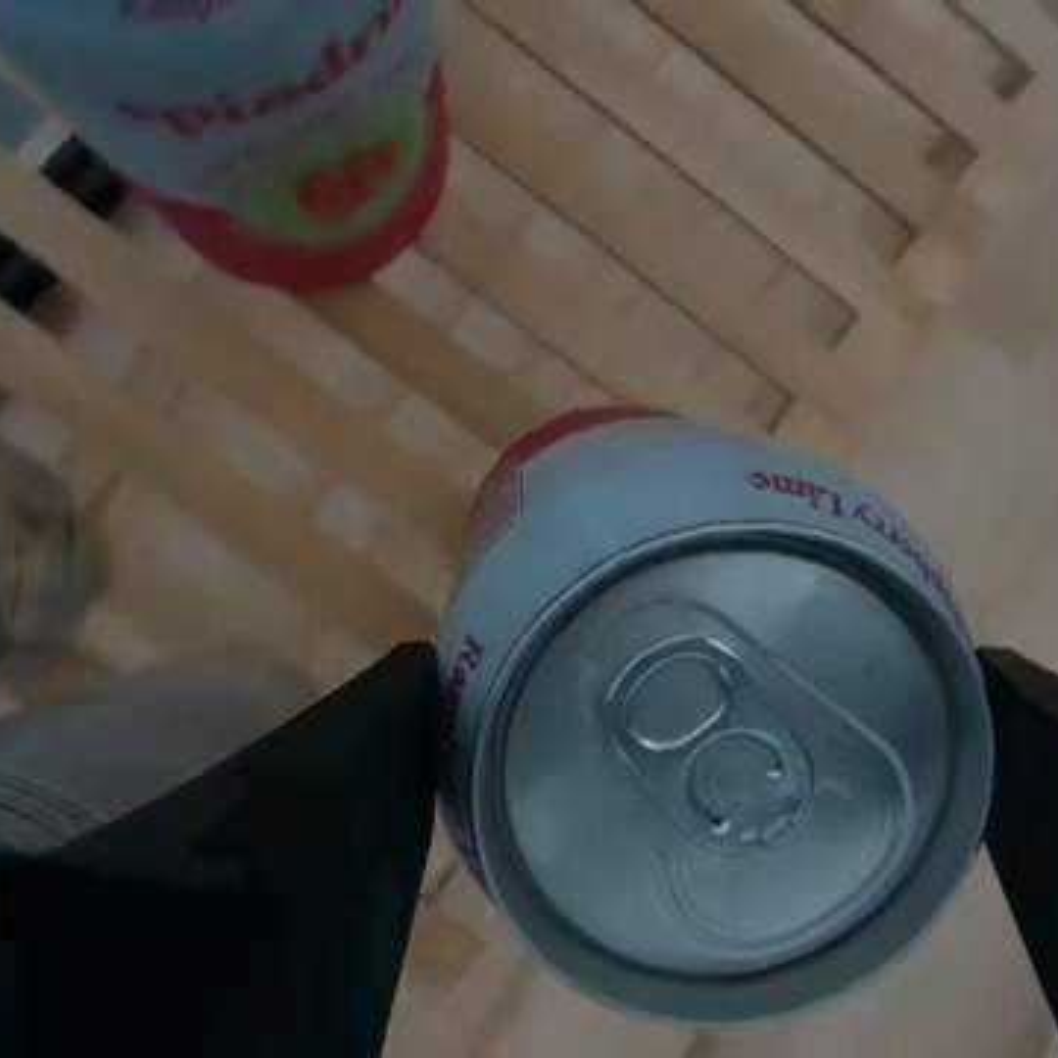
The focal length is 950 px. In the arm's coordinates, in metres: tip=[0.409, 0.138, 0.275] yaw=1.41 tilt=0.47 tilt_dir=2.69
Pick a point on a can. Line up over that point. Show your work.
Can: pixel (715, 794)
Spot straight below the gripper: (720, 703)
Error right in the picture: about -0.004 m
Error up in the picture: about -0.008 m
Picture right, in the arm's axes = (cos(yaw), sin(yaw)) = (cos(1.41), sin(1.41)) = (0.160, 0.987)
Picture up, in the arm's axes = (-sin(yaw), cos(yaw)) = (-0.987, 0.160)
Move = error right * picture right + error up * picture up = -0.004 * (0.160, 0.987) + (-0.008) * (-0.987, 0.160) = (0.007, -0.005) m
New position = tip + move = (0.409, 0.138) + (0.007, -0.005) = (0.416, 0.133) m
Length of the move = sqrt(0.007^2 + (-0.005)^2) = 0.009 m
Already lined up (within 0.02 m)? 0.009 < 0.02, so yes
